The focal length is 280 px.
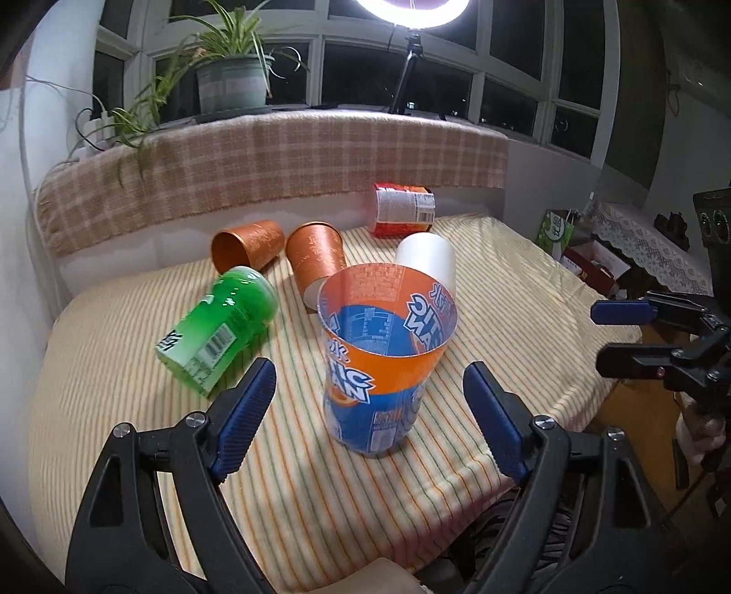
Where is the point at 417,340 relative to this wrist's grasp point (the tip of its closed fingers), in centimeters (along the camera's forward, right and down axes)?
(1.9, 2.8, -0.7)

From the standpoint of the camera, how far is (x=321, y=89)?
2.982 feet

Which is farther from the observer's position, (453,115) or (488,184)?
(453,115)

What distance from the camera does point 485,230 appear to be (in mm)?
483

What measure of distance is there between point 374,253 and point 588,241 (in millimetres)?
827

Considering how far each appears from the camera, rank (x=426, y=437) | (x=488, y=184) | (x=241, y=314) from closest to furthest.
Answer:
(x=426, y=437) < (x=241, y=314) < (x=488, y=184)

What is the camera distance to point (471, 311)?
0.313 metres

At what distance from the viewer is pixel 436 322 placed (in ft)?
0.454

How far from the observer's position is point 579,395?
0.697 ft

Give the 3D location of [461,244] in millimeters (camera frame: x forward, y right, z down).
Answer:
(440, 155, -75)

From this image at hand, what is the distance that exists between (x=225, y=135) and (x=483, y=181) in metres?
0.503

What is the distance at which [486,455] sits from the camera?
6.72 inches

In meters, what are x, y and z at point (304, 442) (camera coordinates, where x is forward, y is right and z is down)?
(0.181, -0.046, 0.112)

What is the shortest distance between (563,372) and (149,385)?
41.7cm

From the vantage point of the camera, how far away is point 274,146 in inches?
13.66

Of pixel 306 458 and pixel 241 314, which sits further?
pixel 241 314

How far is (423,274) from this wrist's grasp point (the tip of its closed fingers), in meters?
0.053

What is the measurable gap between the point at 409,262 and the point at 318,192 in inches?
8.97

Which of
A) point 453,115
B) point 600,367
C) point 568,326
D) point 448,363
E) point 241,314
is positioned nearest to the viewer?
point 600,367

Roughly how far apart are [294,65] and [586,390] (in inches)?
49.64

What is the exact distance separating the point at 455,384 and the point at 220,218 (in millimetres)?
381

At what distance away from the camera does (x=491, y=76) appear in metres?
1.107

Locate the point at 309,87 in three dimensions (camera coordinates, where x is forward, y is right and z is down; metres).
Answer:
(0.883, -0.224, -0.796)

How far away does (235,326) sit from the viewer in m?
0.212

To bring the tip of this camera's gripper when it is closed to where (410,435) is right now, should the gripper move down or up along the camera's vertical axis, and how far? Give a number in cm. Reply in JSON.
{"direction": "down", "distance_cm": 7.5}

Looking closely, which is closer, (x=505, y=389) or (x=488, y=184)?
(x=505, y=389)

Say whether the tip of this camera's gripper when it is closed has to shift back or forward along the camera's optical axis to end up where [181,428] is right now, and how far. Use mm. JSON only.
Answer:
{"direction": "back", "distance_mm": 68}
